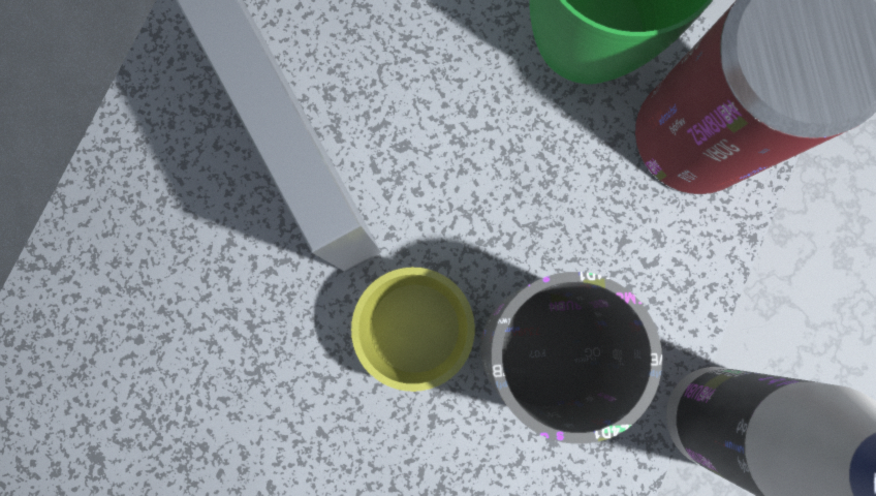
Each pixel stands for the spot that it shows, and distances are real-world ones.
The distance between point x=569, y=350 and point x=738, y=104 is 0.153 meters.
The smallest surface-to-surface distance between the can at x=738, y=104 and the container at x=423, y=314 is 0.120 meters.
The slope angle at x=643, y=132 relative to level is 90°.
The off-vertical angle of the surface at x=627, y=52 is 2°.
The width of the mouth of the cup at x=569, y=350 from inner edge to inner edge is 0.060 meters.
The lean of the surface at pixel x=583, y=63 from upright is 6°.
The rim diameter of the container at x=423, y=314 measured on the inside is 0.052 meters.
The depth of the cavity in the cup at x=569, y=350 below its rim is 0.082 meters.
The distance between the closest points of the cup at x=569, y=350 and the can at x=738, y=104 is 0.074 meters.
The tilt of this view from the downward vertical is 6°.
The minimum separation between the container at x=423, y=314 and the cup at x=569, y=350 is 0.005 meters.
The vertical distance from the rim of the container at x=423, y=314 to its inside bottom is 0.028 meters.
